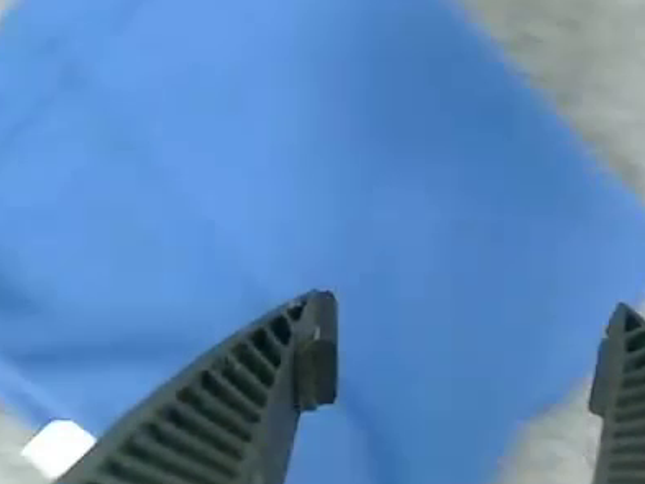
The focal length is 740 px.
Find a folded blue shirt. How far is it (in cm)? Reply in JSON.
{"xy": [276, 114], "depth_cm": 19.8}
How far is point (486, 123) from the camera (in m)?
0.201
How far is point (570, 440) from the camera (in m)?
0.205
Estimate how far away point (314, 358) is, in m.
0.119
